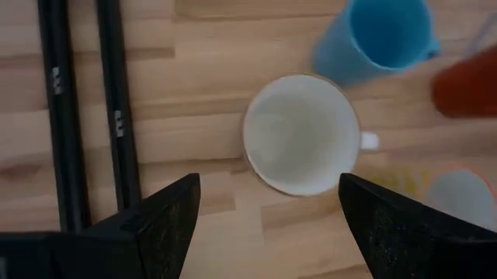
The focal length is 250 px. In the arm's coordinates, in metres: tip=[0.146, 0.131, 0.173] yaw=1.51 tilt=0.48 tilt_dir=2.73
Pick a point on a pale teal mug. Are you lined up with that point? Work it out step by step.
Pale teal mug: at (378, 39)
Where the gripper would land: (231, 174)
Error right in the picture: about 0.153 m
Error up in the picture: about 0.147 m
Picture right, in the arm's axes = (cos(yaw), sin(yaw)) = (cos(1.51), sin(1.51)) = (0.061, 0.998)
Picture up, in the arm's axes = (-sin(yaw), cos(yaw)) = (-0.998, 0.061)
Move = error right * picture right + error up * picture up = 0.153 * (0.061, 0.998) + 0.147 * (-0.998, 0.061) = (-0.137, 0.162) m
New position = tip + move = (0.146, 0.131) + (-0.137, 0.162) = (0.009, 0.293) m
Distance to move = sqrt((-0.137)^2 + 0.162^2) = 0.212 m
Lined up (within 0.02 m)? 0.212 >= 0.02, so no
